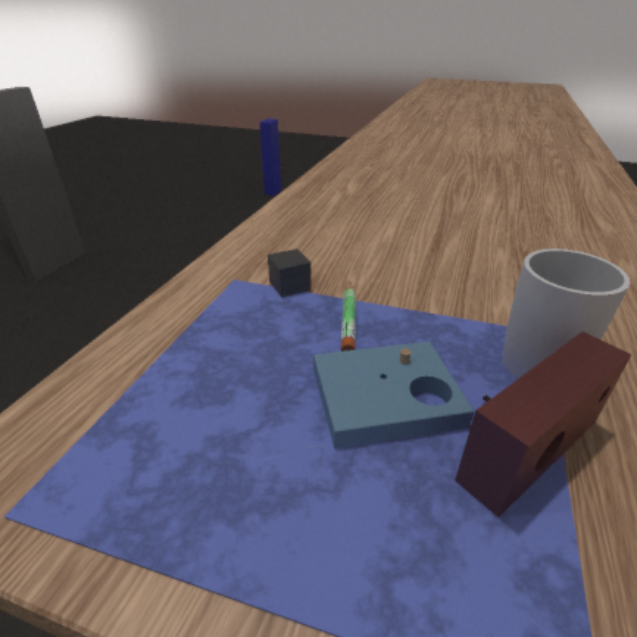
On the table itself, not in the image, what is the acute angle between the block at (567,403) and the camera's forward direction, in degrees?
Approx. 52 degrees.
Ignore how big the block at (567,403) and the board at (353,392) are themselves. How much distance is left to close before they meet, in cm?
Approx. 2 cm.
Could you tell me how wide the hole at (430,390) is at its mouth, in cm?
Approx. 3 cm.
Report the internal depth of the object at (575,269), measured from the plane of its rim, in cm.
Approx. 7 cm.
